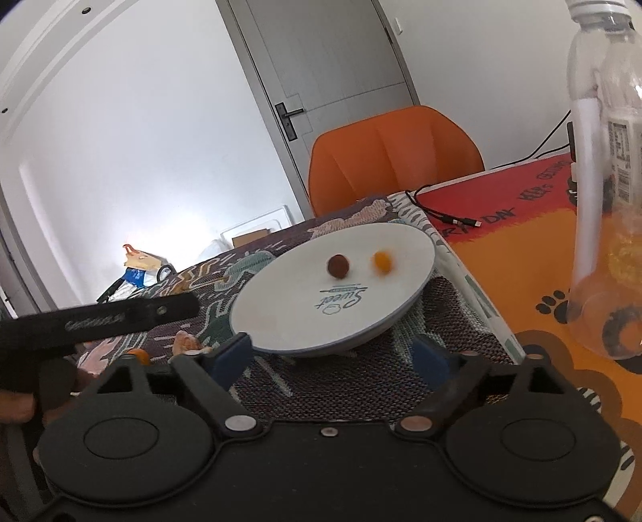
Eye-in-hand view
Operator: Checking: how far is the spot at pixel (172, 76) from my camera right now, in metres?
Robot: Approximately 1.376 m.
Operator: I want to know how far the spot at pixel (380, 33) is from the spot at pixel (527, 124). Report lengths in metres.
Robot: Approximately 1.137 m.
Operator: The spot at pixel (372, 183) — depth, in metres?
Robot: Approximately 0.782 m.
